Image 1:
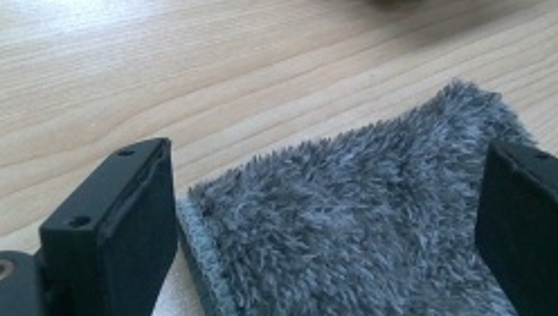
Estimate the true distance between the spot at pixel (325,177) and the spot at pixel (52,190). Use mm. 89 mm
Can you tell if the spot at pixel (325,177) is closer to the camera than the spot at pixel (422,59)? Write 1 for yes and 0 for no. 1
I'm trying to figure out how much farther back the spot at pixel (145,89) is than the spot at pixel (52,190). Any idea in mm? 34 mm
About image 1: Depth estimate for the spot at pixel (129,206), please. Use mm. 83 mm
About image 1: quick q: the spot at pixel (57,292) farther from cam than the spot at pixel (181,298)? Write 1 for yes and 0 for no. 0
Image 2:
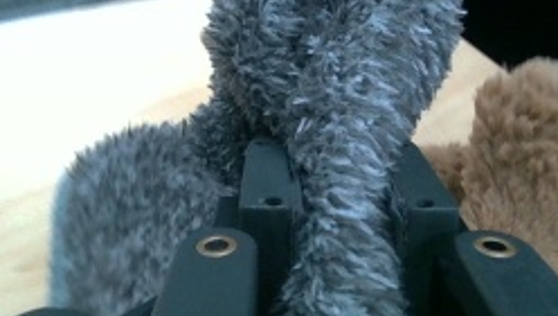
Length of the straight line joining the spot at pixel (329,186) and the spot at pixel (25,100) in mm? 317 mm
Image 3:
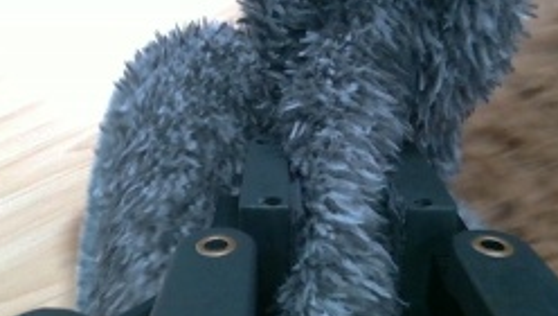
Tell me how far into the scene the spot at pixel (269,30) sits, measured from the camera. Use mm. 111 mm
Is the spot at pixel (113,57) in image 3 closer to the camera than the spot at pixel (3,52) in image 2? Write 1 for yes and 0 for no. 1
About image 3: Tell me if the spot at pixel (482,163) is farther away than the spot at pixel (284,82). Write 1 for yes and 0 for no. 1
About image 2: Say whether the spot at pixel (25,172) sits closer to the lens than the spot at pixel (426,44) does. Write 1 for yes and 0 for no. 0
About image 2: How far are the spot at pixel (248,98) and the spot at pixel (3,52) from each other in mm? 333 mm
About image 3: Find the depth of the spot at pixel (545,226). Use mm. 241 mm
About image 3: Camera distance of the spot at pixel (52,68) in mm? 304 mm
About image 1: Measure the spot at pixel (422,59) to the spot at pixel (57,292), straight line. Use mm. 202 mm
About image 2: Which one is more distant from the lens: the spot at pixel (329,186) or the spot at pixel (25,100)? The spot at pixel (25,100)
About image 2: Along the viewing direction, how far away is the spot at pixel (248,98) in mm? 108 mm
